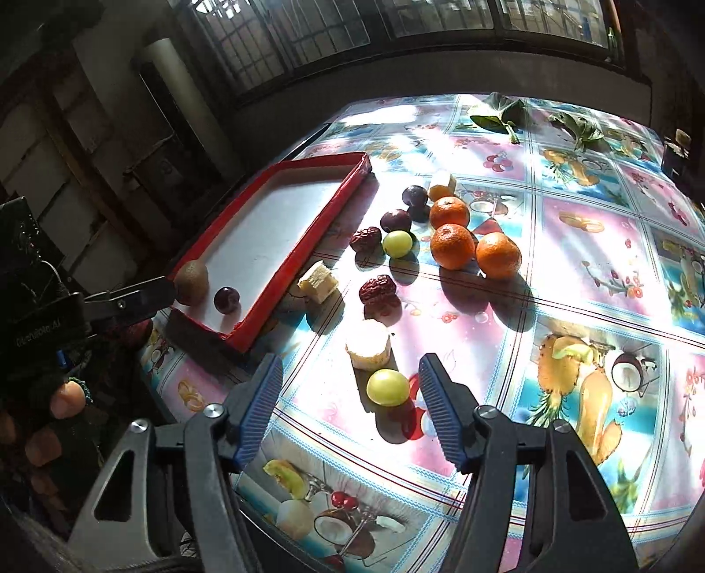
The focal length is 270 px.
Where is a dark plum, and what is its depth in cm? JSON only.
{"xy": [226, 299], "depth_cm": 24.9}
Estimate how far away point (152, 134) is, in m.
1.23
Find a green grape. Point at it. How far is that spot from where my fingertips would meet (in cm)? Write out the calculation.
Where the fingertips would meet: pixel (351, 365), depth ≈ 12.9 cm
Green grape: pixel (397, 243), depth ≈ 22.6 cm
Ahead = object depth − fingertip depth = 22.6 − 12.9 = 9.7 cm
Right of the fingertips ≈ 4.0 cm
Down from the fingertips ≈ -7.6 cm
Distance = √(ahead² + right² + down²) = √(9.7² + 4.0² + (-7.6)²) = 13.0 cm
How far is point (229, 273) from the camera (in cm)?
31.2
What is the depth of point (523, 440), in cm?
6.2
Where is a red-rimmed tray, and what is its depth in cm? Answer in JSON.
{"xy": [258, 243], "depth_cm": 32.9}
